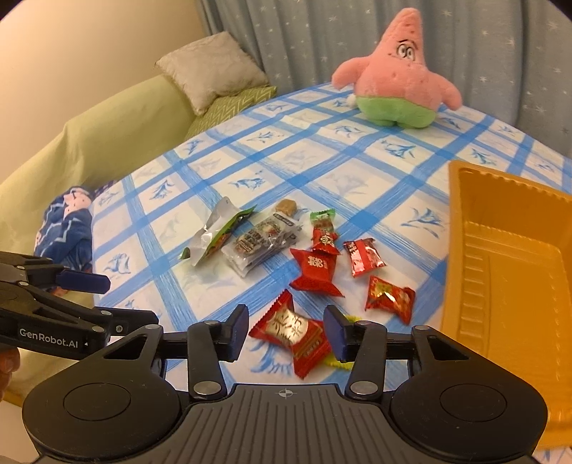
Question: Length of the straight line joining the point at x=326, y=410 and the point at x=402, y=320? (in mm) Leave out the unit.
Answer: 190

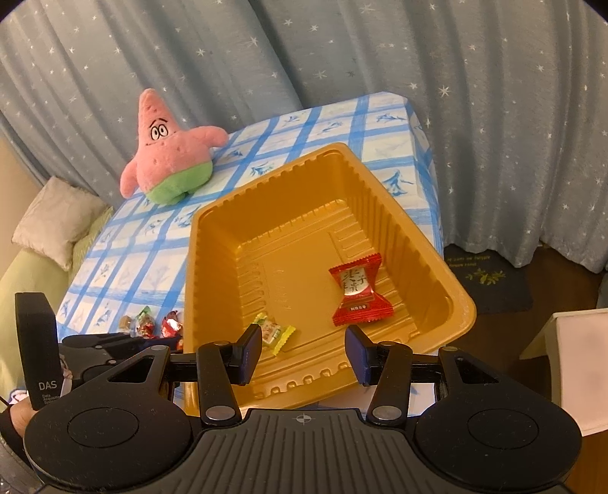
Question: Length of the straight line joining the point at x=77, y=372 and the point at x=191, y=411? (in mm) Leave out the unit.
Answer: 108

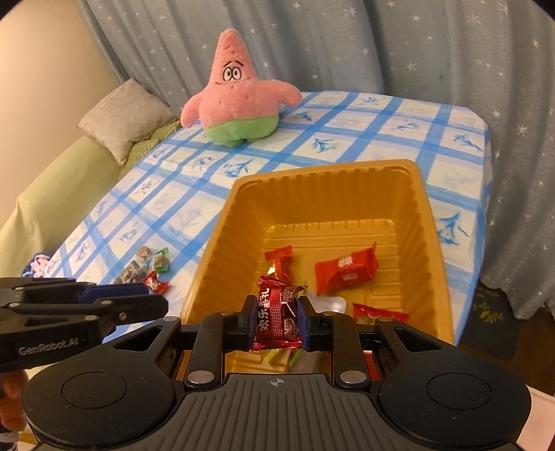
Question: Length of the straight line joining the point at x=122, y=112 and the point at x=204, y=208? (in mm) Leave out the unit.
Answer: 1160

